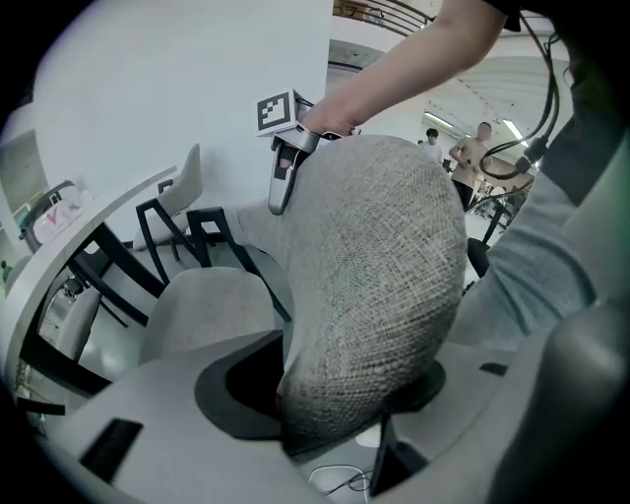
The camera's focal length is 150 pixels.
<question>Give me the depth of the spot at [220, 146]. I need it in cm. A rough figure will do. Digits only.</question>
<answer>72</answer>
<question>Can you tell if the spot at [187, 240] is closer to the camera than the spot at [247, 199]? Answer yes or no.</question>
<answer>yes</answer>
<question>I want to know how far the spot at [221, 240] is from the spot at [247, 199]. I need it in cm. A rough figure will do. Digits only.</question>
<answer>48</answer>
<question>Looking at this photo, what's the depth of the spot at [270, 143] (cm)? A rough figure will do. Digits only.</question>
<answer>78</answer>
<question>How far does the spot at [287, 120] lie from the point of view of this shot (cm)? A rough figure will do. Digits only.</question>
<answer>16</answer>
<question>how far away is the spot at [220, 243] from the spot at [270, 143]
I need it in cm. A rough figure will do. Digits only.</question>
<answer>93</answer>
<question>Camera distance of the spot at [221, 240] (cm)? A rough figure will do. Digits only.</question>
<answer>121</answer>
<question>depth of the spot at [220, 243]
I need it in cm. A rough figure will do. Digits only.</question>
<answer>120</answer>
